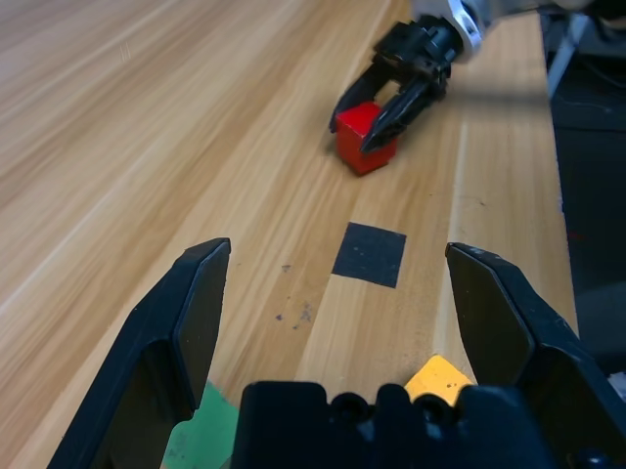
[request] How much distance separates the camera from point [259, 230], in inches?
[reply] 12.7 inches from the camera.
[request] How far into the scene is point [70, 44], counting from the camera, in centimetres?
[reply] 58.8 centimetres or so.
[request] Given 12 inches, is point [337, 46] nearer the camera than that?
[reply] no
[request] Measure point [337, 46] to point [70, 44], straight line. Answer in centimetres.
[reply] Looks like 40.9 centimetres.
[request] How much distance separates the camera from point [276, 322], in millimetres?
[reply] The camera is 266 millimetres from point [276, 322].
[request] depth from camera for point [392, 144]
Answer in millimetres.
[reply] It's 359 millimetres away.
